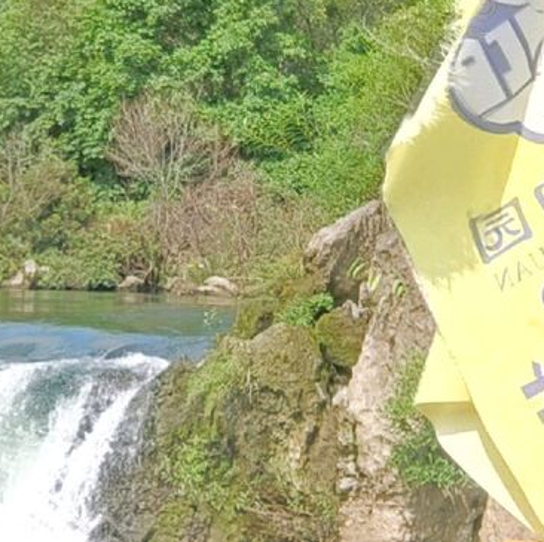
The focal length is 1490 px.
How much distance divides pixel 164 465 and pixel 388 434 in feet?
6.89

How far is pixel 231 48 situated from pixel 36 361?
1213 centimetres

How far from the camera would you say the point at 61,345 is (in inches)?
458

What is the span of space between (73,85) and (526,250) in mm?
20869

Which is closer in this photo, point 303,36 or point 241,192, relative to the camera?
point 241,192

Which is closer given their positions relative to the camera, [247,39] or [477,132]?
[477,132]

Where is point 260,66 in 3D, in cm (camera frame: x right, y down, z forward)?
(-17, -310, 2252)

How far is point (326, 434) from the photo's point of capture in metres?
8.76

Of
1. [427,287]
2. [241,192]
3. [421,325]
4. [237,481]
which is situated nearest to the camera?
[427,287]

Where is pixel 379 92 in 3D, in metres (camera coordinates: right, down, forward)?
(0.61, -1.02, 8.54)

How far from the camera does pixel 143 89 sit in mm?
23280

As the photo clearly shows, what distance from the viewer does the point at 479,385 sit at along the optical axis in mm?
3844

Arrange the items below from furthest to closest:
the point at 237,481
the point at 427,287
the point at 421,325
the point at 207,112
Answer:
the point at 207,112 → the point at 237,481 → the point at 421,325 → the point at 427,287

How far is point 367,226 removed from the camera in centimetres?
892

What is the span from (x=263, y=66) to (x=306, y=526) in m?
14.7

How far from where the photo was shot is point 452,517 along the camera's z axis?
26.3ft

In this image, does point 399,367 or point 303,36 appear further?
point 303,36

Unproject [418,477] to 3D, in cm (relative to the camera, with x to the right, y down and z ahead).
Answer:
(75, 106, 764)

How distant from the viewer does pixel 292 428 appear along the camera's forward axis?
8.88 m

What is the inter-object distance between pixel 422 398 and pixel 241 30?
62.0 feet

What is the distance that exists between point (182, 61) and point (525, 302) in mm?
19540

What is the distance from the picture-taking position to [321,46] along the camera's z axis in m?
24.0

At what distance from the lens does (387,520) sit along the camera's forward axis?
819 cm
